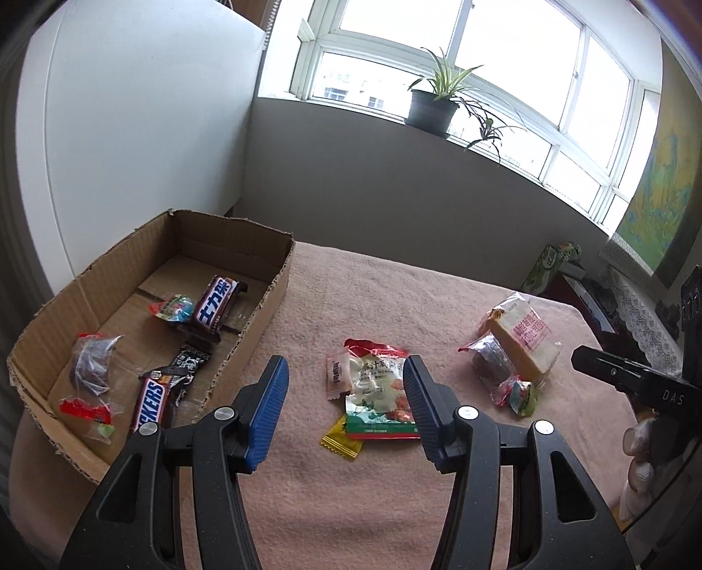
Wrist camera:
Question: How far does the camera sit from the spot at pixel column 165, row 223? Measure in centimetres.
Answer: 25.4 cm

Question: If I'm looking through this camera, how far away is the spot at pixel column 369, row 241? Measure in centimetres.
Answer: 85.4 cm

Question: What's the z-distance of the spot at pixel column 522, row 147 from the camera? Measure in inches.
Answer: 49.8 in

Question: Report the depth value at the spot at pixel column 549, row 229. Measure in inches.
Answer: 31.4 in

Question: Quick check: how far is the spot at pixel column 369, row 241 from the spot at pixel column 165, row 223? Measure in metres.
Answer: 0.669 m

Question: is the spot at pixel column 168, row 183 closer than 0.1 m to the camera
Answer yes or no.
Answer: no

